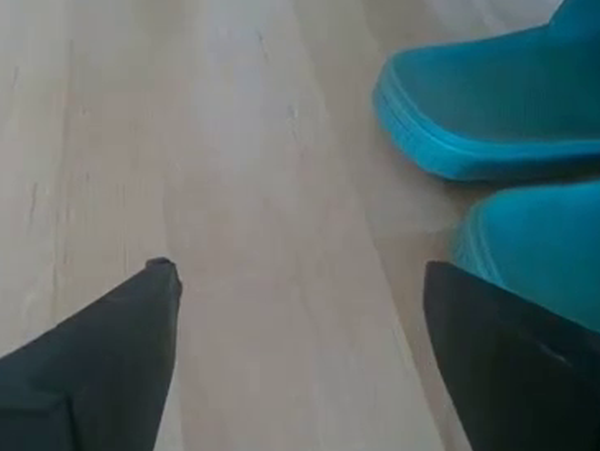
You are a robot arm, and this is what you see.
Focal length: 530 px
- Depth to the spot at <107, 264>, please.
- That's 22.2 cm.
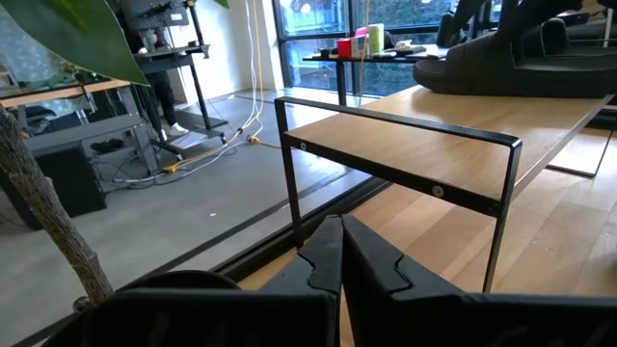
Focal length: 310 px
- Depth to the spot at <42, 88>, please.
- That's 225.2 cm.
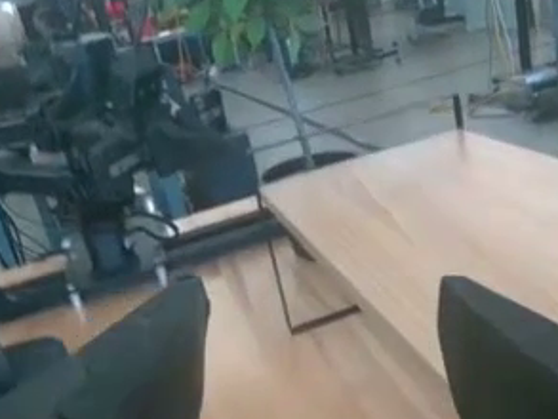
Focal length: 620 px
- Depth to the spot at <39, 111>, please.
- That's 68.9 cm.
